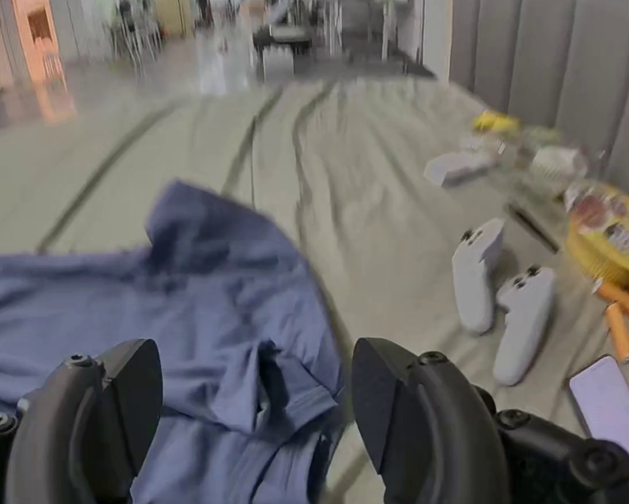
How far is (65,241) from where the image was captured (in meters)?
0.364

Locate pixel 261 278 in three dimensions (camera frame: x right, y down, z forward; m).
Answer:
(-0.055, 0.029, 0.339)

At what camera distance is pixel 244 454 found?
213mm

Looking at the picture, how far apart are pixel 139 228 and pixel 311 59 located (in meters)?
3.540

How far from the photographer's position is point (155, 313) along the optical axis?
302 millimetres

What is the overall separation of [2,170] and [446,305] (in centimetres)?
94.4

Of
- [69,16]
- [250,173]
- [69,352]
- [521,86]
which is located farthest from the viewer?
[69,16]

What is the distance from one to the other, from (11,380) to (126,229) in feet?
0.815

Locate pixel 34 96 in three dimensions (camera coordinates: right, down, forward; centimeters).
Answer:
(-429.4, -230.8, 330.3)

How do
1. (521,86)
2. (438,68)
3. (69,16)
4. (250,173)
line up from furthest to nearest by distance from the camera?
(69,16) > (438,68) > (521,86) > (250,173)

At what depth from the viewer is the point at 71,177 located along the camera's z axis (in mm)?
484

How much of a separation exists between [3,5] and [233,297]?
8.411 metres

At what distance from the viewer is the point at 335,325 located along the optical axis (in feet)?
1.005

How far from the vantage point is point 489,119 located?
23.76 inches

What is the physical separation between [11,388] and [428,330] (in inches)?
16.28

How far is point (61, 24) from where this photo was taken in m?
3.957

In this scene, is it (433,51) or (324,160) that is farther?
(433,51)

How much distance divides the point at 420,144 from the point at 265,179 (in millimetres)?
301

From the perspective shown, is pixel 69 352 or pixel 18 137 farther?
pixel 18 137

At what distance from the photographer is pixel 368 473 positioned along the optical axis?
211 mm

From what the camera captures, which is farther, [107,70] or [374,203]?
[107,70]

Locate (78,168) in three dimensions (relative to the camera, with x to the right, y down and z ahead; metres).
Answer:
(-0.466, -0.155, 0.513)

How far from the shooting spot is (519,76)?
0.573 metres
